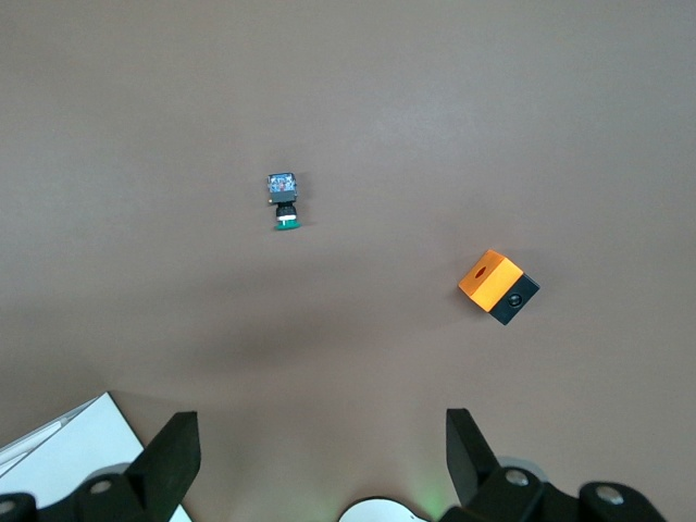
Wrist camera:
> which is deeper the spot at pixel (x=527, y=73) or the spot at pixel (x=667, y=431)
The spot at pixel (x=667, y=431), by depth.
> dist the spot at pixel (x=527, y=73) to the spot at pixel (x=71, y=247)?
approx 71.9 cm
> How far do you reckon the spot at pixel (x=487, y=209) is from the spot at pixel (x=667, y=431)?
Straight line: 47.4 cm.
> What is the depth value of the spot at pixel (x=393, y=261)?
The camera is 63.3 cm from the spot at pixel (x=393, y=261).
